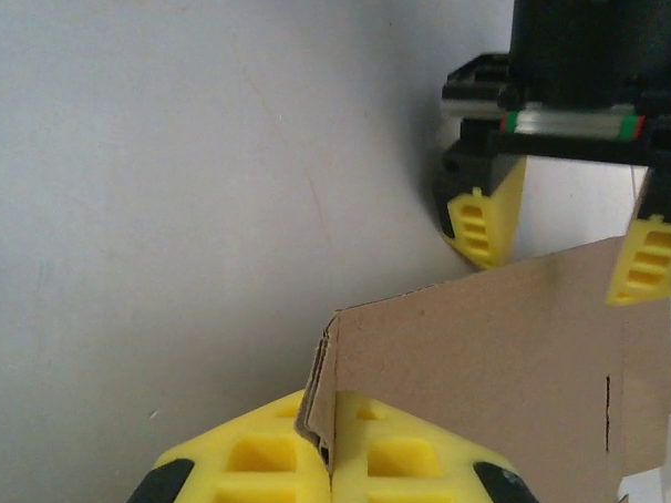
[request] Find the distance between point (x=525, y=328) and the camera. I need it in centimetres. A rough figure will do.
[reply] Point (x=525, y=328) sits about 23cm away.
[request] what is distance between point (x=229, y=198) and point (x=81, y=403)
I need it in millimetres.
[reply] ~68mm
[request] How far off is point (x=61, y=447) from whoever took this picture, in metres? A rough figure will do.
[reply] 0.10m, roughly.
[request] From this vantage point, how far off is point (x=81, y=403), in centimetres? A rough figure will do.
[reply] I'd say 10cm.
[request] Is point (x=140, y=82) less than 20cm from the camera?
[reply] yes
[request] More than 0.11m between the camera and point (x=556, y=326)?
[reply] yes
